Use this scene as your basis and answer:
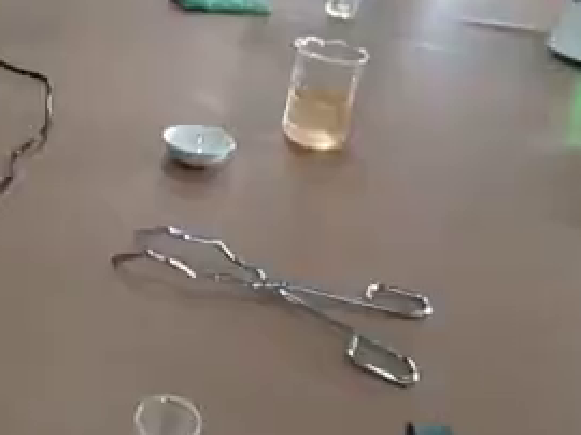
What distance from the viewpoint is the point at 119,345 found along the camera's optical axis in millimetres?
526

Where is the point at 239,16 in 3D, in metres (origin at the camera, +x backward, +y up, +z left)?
(-1.257, 0.307, 0.078)

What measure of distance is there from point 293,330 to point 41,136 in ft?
1.11

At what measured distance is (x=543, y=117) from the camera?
108.2 centimetres

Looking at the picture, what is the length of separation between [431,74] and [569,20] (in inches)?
13.02

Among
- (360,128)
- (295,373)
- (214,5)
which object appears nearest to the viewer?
(295,373)

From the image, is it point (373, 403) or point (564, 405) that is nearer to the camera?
point (373, 403)

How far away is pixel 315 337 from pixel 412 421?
90 millimetres

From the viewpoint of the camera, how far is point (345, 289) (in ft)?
2.09

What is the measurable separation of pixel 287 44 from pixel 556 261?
563 mm

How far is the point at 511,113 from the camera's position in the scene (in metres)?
1.07

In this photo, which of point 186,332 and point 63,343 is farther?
point 186,332

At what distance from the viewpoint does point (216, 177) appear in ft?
2.49

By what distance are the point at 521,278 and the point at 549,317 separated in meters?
0.05

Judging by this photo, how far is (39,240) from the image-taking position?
0.61m

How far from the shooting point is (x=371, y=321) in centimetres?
60.6

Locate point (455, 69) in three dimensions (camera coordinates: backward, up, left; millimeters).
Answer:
(-1202, 211, -232)

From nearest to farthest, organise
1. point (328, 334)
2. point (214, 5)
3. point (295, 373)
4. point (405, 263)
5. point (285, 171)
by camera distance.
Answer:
1. point (295, 373)
2. point (328, 334)
3. point (405, 263)
4. point (285, 171)
5. point (214, 5)

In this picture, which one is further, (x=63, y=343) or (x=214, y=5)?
(x=214, y=5)

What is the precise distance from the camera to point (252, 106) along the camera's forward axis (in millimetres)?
935

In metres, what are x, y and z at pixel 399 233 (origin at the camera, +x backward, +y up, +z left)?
(-0.732, -0.013, -0.092)

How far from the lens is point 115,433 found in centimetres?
46.0

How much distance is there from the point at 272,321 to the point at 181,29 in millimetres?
672
